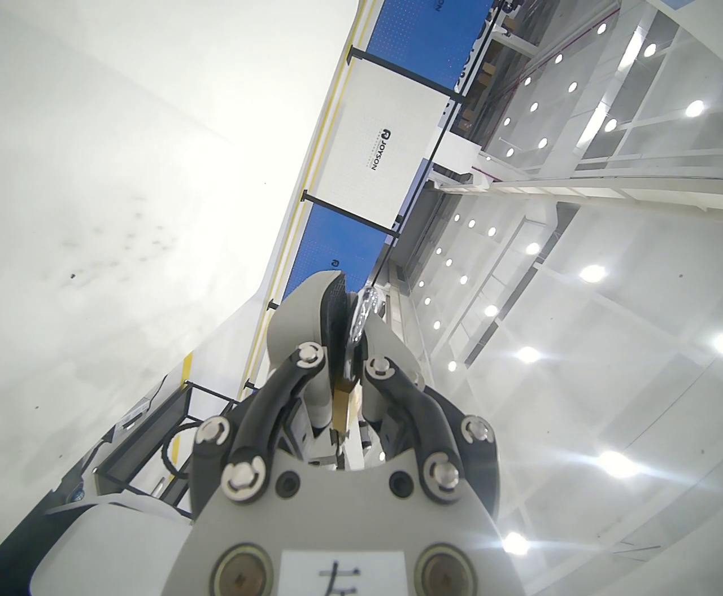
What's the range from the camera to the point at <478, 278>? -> 6.082 m.
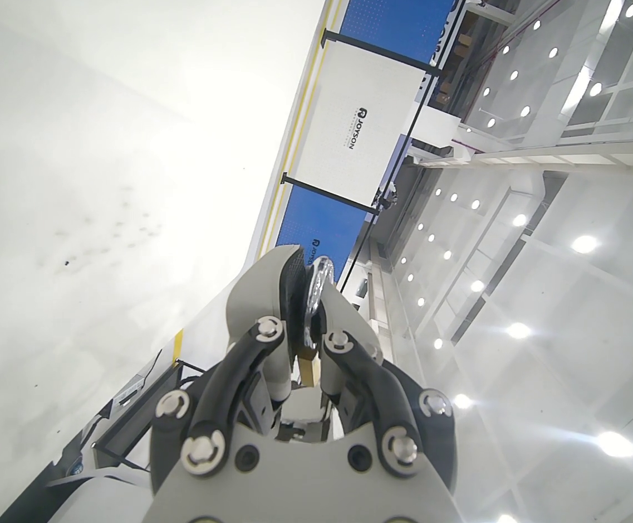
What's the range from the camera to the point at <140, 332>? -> 0.318 m.
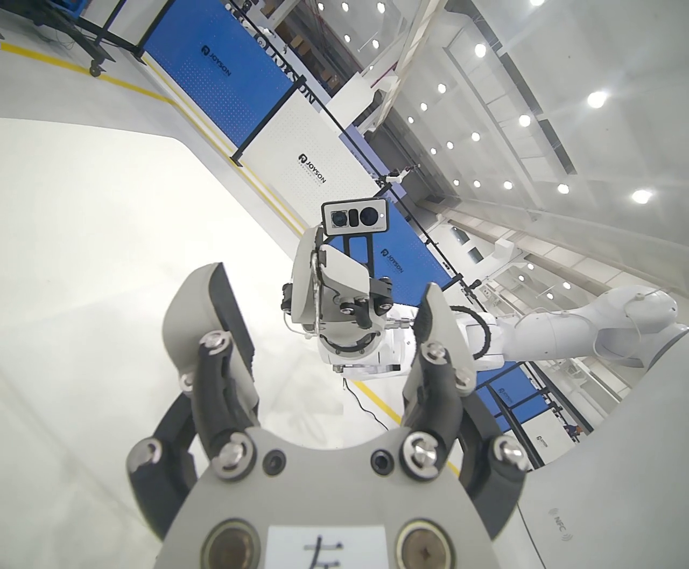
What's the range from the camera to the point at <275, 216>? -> 2.924 m.
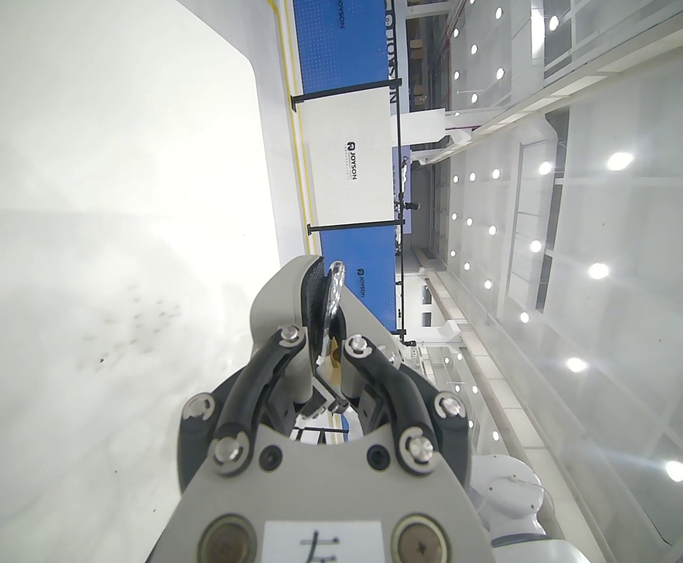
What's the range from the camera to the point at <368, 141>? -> 2.612 m.
